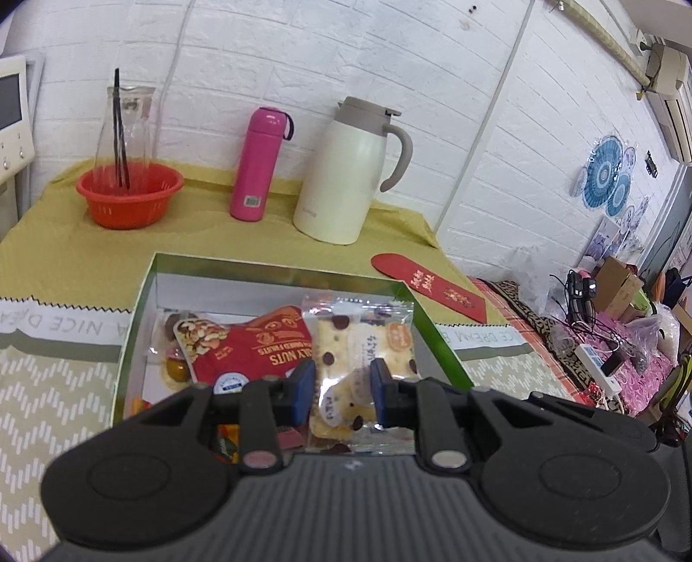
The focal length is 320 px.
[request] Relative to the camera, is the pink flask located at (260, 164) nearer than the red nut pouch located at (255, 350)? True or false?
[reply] False.
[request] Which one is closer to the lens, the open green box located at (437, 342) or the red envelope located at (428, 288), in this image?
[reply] The open green box.
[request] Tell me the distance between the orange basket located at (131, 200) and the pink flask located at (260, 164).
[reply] Approx. 22.2 centimeters.
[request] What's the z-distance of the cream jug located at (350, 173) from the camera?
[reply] Approx. 51.6 centimeters.
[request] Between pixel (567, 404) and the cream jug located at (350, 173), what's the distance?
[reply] Approx. 46.9 centimeters.
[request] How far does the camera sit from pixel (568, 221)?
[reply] Approx. 98.4 centimeters.
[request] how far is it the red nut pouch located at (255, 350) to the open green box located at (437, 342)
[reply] Approx. 17.9 centimeters.
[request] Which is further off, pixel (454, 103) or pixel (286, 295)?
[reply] Pixel (454, 103).
